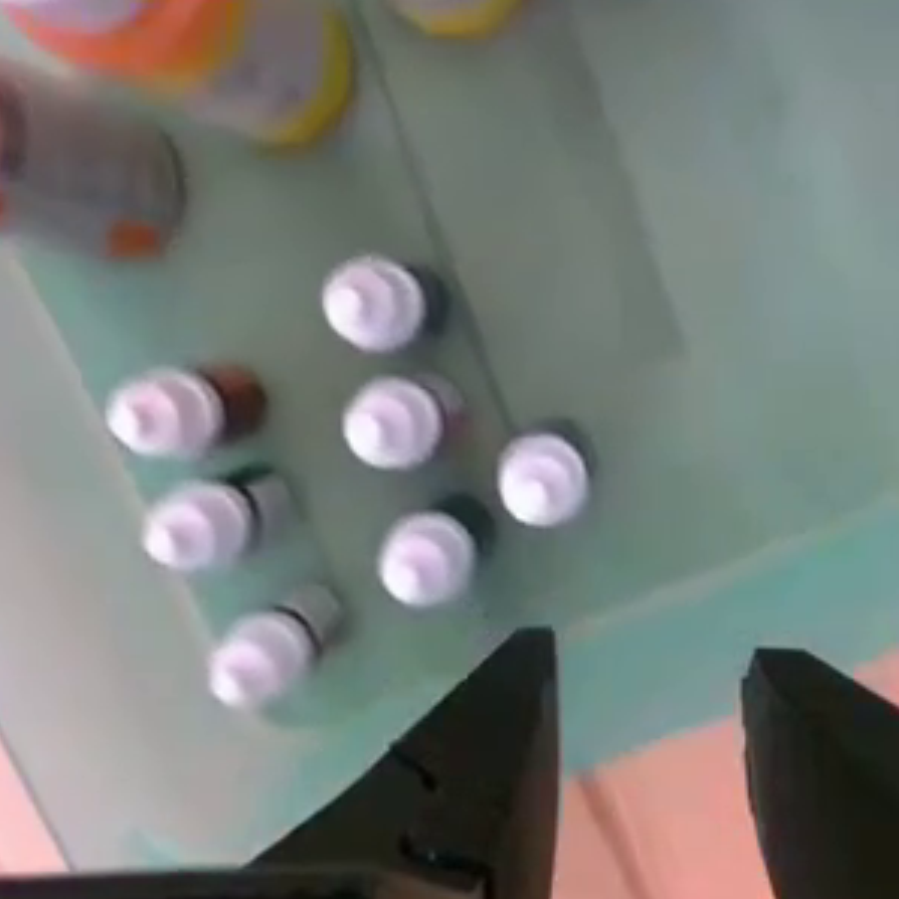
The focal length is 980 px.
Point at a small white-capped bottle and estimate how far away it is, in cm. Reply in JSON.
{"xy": [405, 408], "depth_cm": 19.3}
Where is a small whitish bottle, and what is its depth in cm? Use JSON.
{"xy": [438, 541], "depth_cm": 20.1}
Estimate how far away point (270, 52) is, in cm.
17.6
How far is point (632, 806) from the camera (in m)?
0.246
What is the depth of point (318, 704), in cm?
24.8
